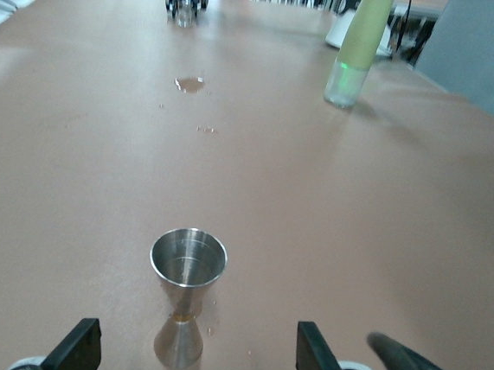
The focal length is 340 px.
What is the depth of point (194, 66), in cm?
79.0
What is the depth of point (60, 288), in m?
0.311
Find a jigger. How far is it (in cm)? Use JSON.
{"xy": [187, 257], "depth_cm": 23.1}
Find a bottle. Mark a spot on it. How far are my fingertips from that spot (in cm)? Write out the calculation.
Where the fingertips would meet: pixel (198, 337), depth ≈ 16.4 cm
Bottle: pixel (362, 39), depth ≈ 64.8 cm
Forward = object depth - fingertip depth = 64.8 - 16.4 = 48.4 cm
Right of the fingertips ≈ 28.8 cm
Down from the fingertips ≈ -39.7 cm
Total distance = √(forward² + right² + down²) = √(48.4² + 28.8² + (-39.7)²) = 68.9 cm
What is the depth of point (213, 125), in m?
0.588
